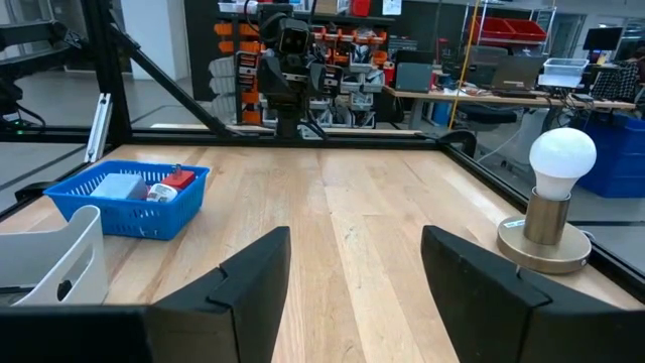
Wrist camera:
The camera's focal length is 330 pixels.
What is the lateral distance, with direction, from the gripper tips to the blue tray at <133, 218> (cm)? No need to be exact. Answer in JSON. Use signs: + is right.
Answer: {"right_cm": -23}
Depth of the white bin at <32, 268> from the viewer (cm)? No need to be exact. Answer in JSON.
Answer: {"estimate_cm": 30}
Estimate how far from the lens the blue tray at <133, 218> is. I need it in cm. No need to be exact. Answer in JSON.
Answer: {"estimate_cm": 36}
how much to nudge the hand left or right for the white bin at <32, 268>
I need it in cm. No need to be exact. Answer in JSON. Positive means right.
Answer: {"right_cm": -28}
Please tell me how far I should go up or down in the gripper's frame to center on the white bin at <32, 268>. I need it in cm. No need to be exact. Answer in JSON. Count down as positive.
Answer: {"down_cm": 12}
